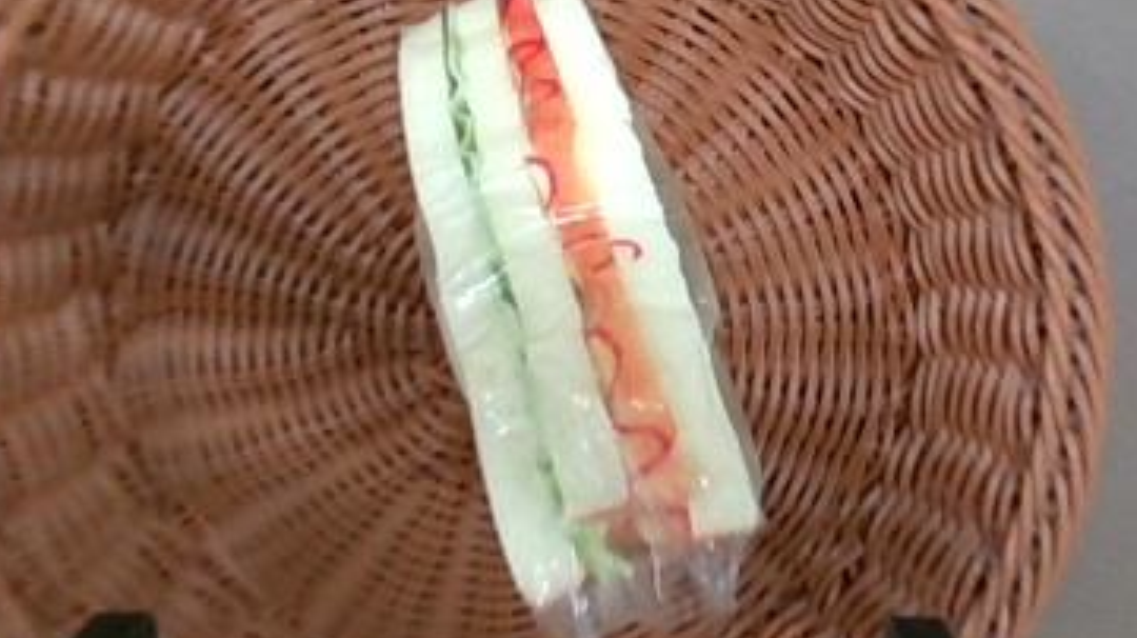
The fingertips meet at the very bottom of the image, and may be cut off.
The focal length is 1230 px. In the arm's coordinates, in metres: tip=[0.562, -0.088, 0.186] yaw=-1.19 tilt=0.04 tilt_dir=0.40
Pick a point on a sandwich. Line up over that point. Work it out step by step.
Sandwich: pixel (566, 307)
Where the gripper would land: (553, 489)
Error right in the image ≈ 0.002 m
Error up in the image ≈ 0.029 m
Image right, in the arm's axes = (cos(yaw), sin(yaw)) = (cos(-1.19), sin(-1.19)) = (0.372, -0.928)
Image up, in the arm's axes = (-sin(yaw), cos(yaw)) = (0.928, 0.372)
Move = error right × image right + error up × image up = 0.002 × (0.372, -0.928) + 0.029 × (0.928, 0.372) = (0.028, 0.009) m
Goal = tip + move = (0.562, -0.088) + (0.028, 0.009) = (0.590, -0.079) m
Distance to move = √(0.028² + 0.009²) = 0.029 m
Lined up to begin with (within 0.02 m)? 0.029 ≥ 0.02, so no
